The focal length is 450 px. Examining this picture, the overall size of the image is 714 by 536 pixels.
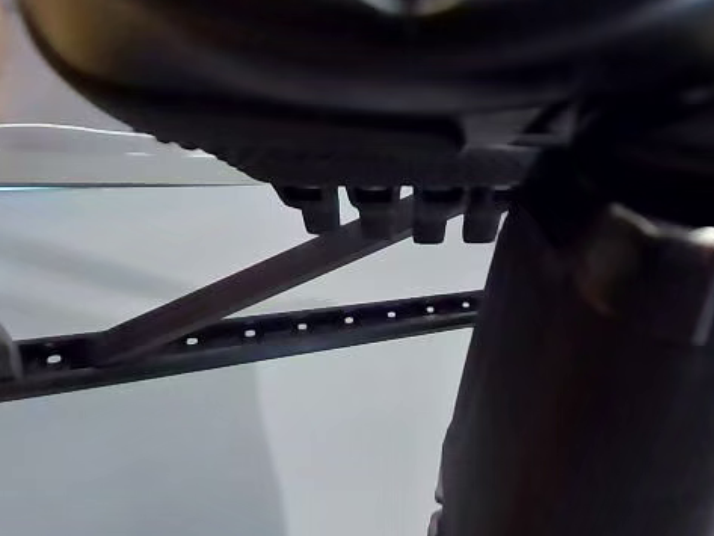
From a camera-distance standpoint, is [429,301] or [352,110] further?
[429,301]

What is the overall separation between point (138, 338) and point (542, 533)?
46.2 centimetres

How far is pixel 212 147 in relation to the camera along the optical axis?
0.07 meters

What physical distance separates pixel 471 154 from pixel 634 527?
50 millimetres

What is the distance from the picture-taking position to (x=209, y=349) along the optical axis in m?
0.50

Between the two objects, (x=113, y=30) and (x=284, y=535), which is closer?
(x=113, y=30)

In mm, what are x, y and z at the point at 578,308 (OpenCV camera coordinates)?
(25, 5, 49)

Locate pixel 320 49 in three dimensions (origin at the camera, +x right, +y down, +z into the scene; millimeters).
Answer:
(-4, -23, 49)

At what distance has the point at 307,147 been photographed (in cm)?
6.4

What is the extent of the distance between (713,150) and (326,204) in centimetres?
9.2

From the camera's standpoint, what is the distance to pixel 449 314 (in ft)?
2.04

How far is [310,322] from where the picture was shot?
0.54 meters

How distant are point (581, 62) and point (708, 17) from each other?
0.01m

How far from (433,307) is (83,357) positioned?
16.00 inches

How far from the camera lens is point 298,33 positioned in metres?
0.05

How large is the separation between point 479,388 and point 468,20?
4.6 cm

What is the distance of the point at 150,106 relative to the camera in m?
0.06

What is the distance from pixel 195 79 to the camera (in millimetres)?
53

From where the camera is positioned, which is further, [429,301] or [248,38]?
[429,301]

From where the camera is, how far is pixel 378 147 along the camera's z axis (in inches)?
2.48

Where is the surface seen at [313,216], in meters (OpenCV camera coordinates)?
(-0.013, -0.015, 0.139)
